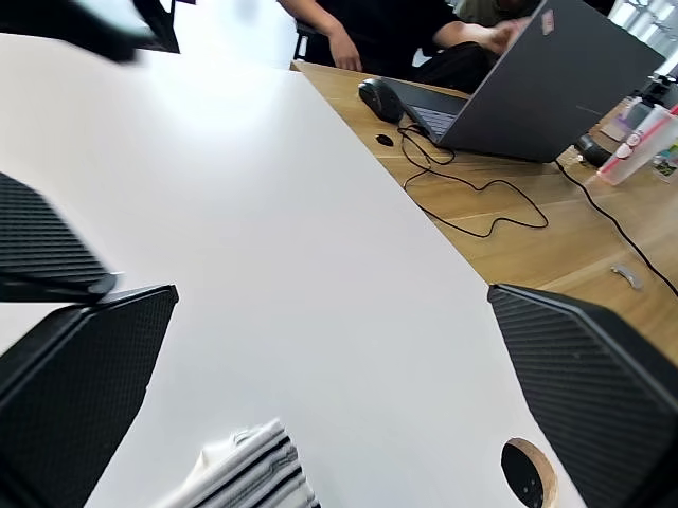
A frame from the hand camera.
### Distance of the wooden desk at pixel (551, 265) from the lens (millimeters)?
445mm

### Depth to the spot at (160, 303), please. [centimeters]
8.5cm

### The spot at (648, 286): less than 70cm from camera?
yes

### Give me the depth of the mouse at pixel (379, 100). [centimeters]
53.0cm

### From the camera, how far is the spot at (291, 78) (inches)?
21.8in

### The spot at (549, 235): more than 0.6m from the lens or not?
no

